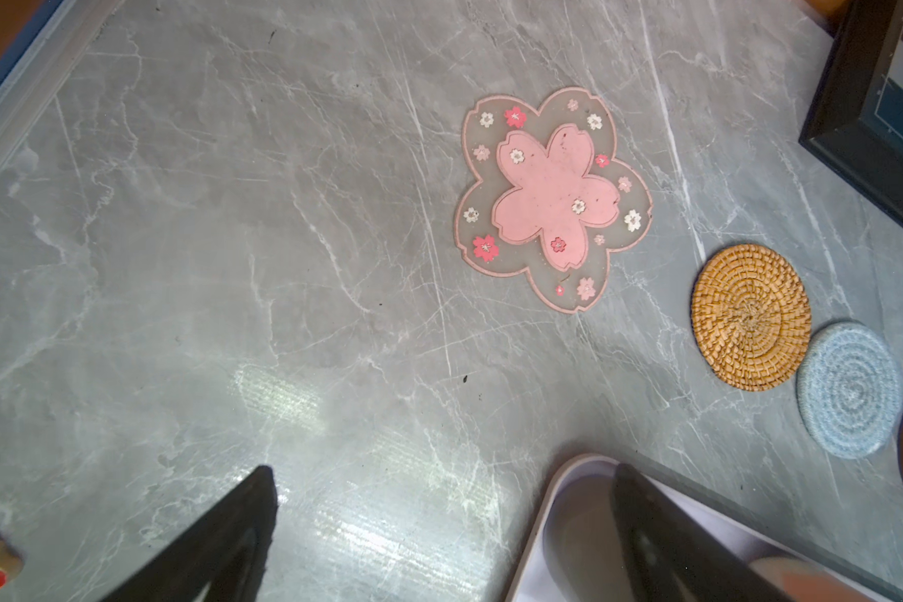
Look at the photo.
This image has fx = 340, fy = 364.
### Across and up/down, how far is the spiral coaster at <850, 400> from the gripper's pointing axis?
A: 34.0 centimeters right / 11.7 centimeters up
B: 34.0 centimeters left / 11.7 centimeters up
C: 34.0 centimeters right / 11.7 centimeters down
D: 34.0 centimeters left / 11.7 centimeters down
C

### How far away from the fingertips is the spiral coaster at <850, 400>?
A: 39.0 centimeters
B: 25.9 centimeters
A

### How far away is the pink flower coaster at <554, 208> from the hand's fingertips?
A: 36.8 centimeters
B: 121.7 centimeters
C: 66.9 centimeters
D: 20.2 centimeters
D

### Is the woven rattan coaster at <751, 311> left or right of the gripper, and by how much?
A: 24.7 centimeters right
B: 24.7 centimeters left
A

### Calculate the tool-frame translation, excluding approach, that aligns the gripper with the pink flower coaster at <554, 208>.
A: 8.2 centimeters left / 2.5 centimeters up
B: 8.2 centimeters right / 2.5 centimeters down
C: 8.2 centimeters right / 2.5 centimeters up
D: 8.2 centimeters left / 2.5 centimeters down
C

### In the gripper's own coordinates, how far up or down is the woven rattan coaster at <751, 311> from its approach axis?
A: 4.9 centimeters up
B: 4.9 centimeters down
B

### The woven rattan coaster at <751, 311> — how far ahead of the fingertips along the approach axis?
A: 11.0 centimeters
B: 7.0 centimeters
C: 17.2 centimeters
C

